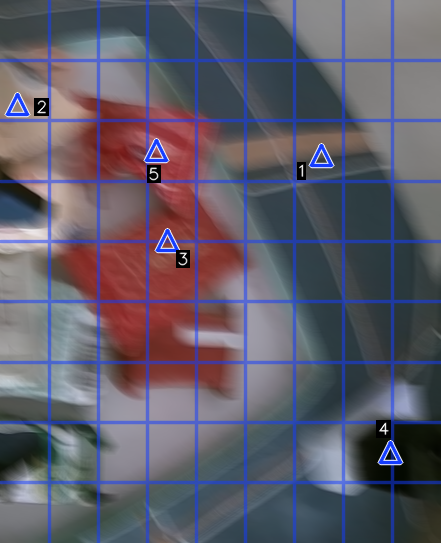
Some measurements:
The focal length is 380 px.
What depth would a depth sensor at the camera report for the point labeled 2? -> 140 mm
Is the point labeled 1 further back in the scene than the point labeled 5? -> yes
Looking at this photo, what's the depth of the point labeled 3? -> 222 mm
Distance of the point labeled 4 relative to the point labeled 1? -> 272 mm
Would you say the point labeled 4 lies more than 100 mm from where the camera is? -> yes
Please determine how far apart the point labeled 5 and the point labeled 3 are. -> 56 mm
